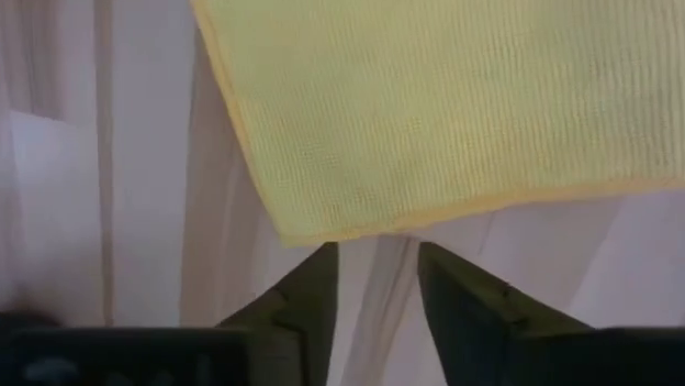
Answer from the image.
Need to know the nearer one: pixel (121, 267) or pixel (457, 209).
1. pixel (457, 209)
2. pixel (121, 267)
1.
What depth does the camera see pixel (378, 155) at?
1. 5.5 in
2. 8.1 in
1.
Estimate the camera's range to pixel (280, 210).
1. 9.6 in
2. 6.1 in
2.
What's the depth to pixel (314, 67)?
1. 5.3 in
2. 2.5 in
1.
